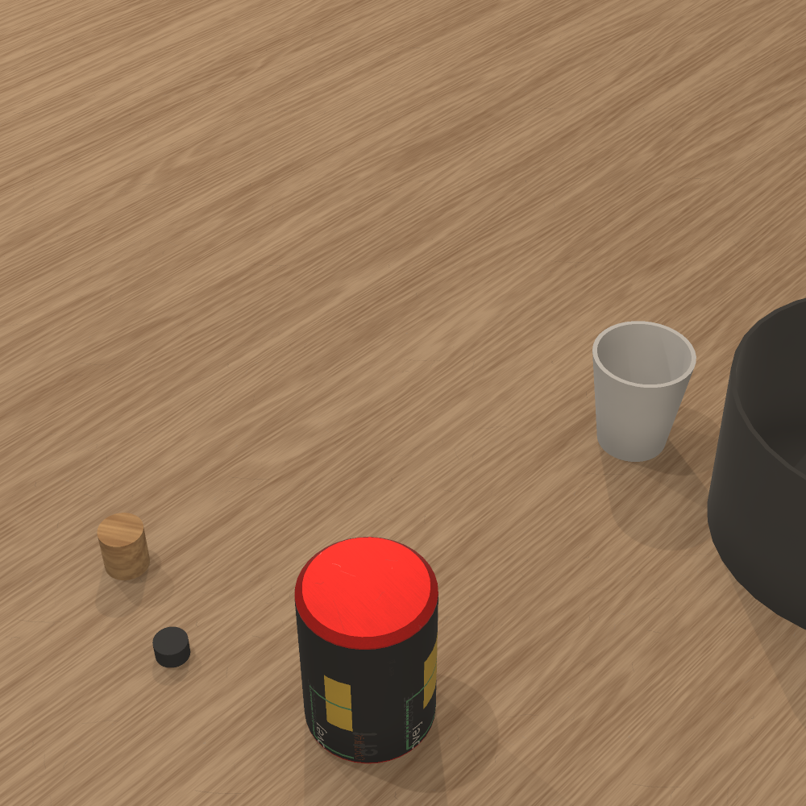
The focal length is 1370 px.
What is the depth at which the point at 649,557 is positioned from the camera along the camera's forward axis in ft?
2.82

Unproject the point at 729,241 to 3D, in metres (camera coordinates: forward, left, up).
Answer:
(1.107, -0.264, 0.131)

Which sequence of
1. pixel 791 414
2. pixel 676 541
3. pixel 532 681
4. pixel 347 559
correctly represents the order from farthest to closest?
pixel 791 414
pixel 676 541
pixel 532 681
pixel 347 559

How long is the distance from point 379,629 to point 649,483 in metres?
0.29

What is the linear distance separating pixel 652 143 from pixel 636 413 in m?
0.41

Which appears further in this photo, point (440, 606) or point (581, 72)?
point (581, 72)

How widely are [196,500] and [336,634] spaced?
9.67 inches

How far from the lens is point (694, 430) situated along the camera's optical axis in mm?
944

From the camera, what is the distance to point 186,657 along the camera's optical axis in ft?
2.62

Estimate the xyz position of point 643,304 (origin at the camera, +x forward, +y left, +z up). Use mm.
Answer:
(1047, -184, 76)

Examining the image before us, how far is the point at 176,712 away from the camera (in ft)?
2.54

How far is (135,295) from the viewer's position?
3.467 ft

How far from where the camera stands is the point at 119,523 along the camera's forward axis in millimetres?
839

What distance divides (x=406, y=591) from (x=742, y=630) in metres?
0.24

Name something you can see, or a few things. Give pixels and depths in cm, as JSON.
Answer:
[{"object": "can", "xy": [367, 648], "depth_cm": 67.6}, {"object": "cylinder", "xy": [123, 546], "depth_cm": 82.5}]

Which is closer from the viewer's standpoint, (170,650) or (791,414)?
(170,650)

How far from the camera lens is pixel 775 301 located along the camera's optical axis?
3.441 ft

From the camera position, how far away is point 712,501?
866mm
